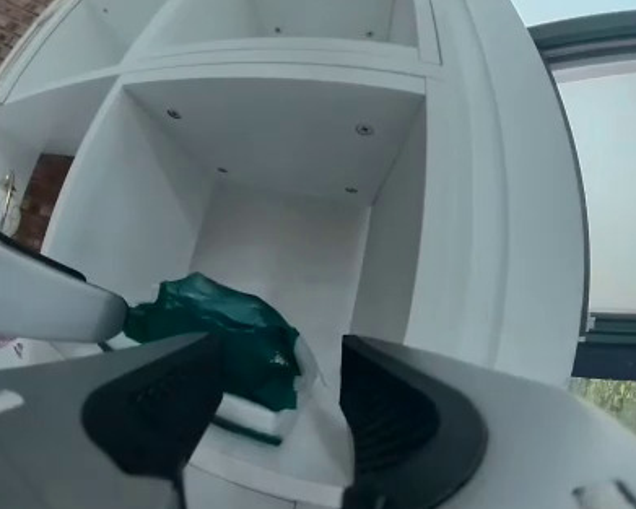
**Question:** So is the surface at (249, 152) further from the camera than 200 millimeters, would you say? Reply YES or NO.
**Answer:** YES.

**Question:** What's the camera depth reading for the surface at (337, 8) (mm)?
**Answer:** 304 millimeters.

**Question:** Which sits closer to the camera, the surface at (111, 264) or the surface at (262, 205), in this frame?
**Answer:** The surface at (111, 264).

